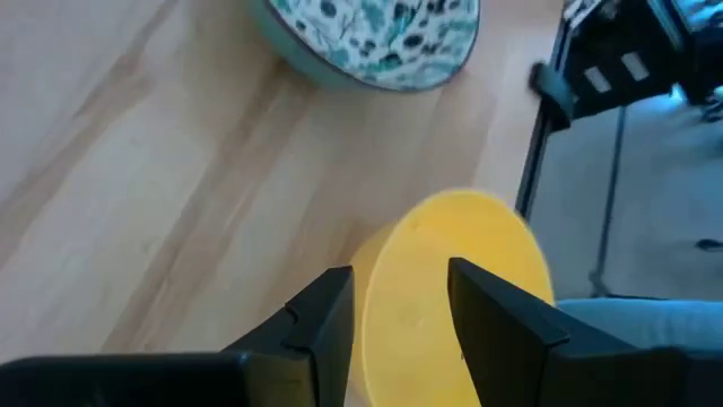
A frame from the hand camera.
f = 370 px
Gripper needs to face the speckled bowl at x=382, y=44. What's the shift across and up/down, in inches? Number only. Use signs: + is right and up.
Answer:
(0.0, 2.8)
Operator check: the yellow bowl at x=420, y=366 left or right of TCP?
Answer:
right
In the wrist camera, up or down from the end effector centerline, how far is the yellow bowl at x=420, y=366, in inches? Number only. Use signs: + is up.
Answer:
-3.3
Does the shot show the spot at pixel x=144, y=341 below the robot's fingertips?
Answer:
yes
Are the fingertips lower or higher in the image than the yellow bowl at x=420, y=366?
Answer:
higher
